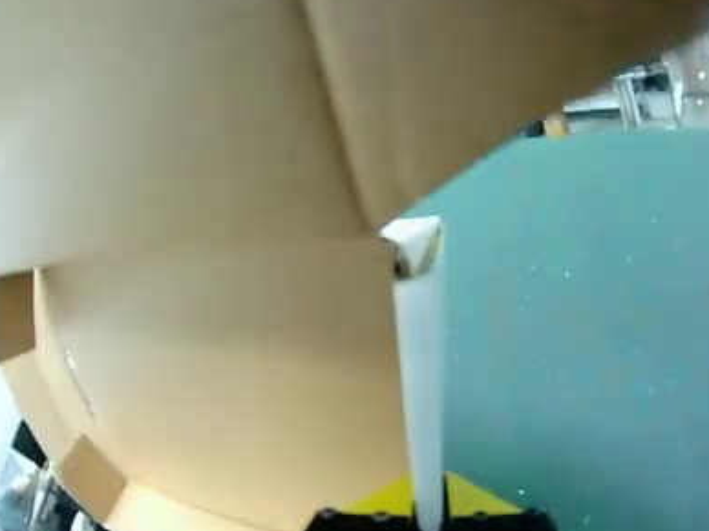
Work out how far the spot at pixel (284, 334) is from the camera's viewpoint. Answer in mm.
105 mm
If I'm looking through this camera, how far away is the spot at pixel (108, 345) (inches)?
5.3 in
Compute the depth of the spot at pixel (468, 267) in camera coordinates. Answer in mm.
319 mm
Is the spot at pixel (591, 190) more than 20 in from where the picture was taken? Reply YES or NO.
NO
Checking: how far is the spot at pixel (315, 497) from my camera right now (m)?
0.126 m
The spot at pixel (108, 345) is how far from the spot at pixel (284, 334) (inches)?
3.6 in
